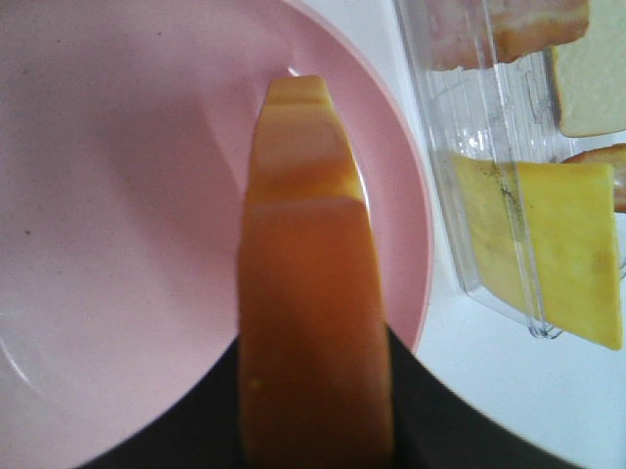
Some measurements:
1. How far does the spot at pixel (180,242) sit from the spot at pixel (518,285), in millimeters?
Measured point to point, the spot at pixel (518,285) and the spot at pixel (180,242) are 155 mm apart.
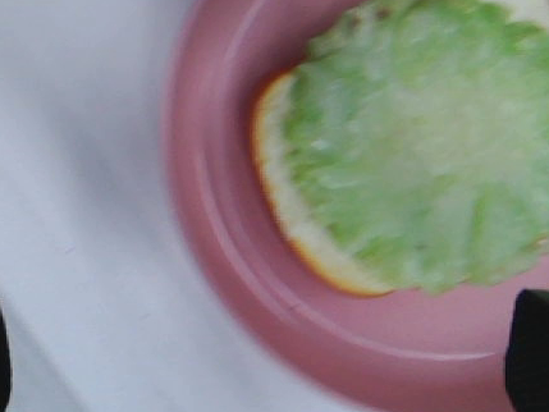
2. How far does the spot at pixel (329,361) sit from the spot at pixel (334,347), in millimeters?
Measured point to point, the spot at pixel (334,347) and the spot at pixel (329,361) are 7 mm apart.
